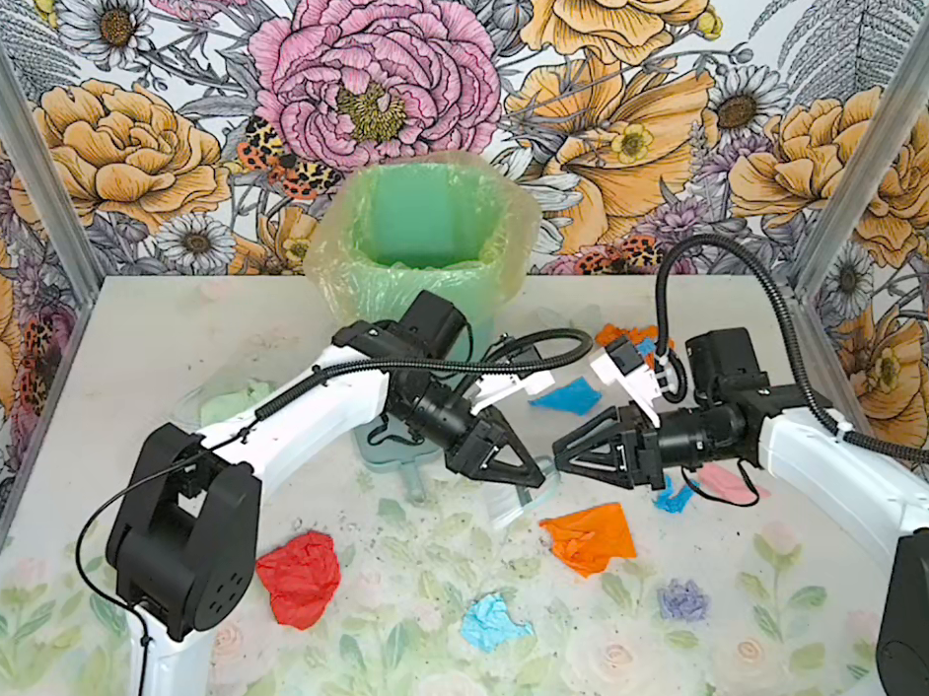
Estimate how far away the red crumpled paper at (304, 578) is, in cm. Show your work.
True size ≈ 9.5 cm
Edge pixels: (288, 540), (319, 615)
Apparent size = √((319 − 288)² + (615 − 540)²) = 81 px
Focal length ≈ 750 px
Depth = focal length × true size ÷ apparent size = 750 × 9.5 ÷ 81 = 88.0 cm
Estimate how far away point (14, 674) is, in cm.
83.4
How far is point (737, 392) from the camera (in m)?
0.68
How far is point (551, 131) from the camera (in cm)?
106.1
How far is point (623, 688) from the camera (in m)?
0.84
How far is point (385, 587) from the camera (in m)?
0.90
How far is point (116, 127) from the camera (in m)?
1.04
